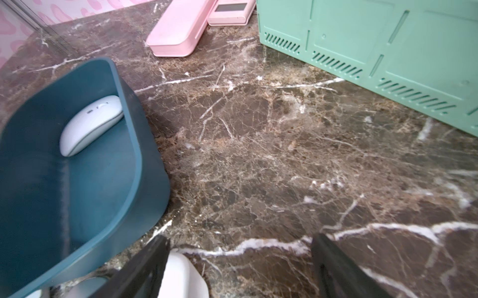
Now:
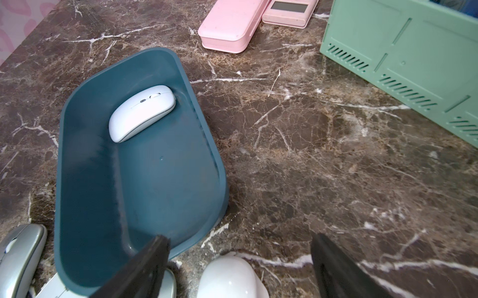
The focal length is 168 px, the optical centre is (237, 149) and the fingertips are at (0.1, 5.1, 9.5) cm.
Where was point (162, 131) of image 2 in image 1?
[112, 139]
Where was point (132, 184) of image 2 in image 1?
[79, 196]
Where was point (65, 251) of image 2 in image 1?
out of view
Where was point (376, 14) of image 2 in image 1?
out of view
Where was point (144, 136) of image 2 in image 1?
[94, 147]
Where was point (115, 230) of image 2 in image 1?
[56, 245]
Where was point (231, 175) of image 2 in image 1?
[176, 171]
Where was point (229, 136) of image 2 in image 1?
[176, 133]
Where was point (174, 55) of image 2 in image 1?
[110, 62]
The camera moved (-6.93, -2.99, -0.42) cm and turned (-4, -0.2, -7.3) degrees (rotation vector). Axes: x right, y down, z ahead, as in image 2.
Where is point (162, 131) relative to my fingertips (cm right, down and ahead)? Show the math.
Same point in image 1: (112, 139)
Lens distortion: small
With the camera's turn undone = (112, 139) rotated by (4, 0.2, 7.3) degrees = (115, 111)
Parallax in x = 115 - 162 = -47 px
Pixels from centre = 115 - 237 = -122 px
Depth = (focal length * move right - pixels from centre * move ahead) / parallax = (168 * (-6.93) - (-122) * (-0.42)) / (-47) = (-1164.24 - 51.24) / (-47) = -1215.48 / (-47) = 25.9 cm
Right of the camera ~ -11.6 cm
Down from the camera ~ -2.6 cm
Offset = (right, down, depth) - fingertips = (-11.6, -2.6, 25.9) - (0.1, 5.1, 9.5) = (-11.7, -7.7, 16.4) cm
Between the fingers? no
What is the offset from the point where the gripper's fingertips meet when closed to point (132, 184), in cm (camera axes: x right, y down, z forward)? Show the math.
Same point in image 1: (79, 196)
Lens distortion: small
With the camera's turn undone = (79, 196) rotated by (4, 0.2, 7.3) degrees = (78, 164)
Parallax in x = 78 - 132 = -54 px
Pixels from centre = 78 - 237 = -159 px
Depth = (focal length * move right - pixels from centre * move ahead) / parallax = (168 * (-6.93) - (-159) * (-0.42)) / (-54) = (-1164.24 - 66.78) / (-54) = -1231.02 / (-54) = 22.8 cm
Right of the camera ~ -14.3 cm
Down from the camera ~ 4.5 cm
Offset = (right, down, depth) - fingertips = (-14.3, 4.5, 22.8) - (0.1, 5.1, 9.5) = (-14.4, -0.6, 13.3) cm
Between the fingers? no
